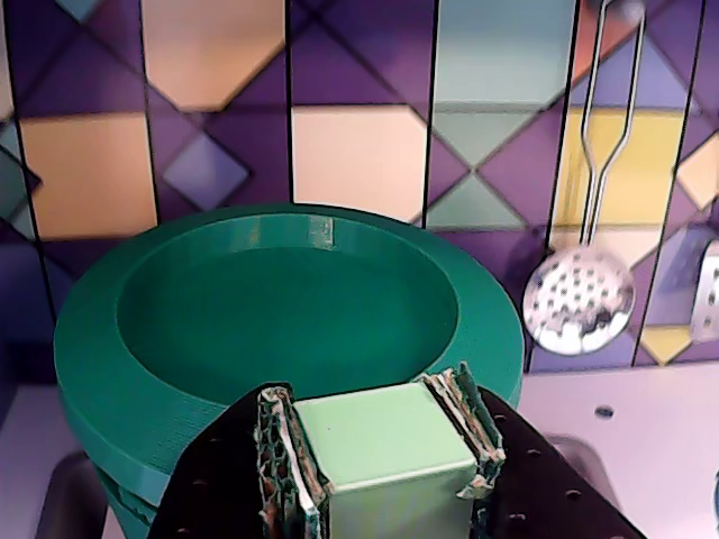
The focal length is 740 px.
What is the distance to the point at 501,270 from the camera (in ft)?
1.253

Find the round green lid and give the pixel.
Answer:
(281, 304)

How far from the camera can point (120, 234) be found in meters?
0.347

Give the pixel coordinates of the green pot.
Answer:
[118, 499]

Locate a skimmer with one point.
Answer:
(576, 298)
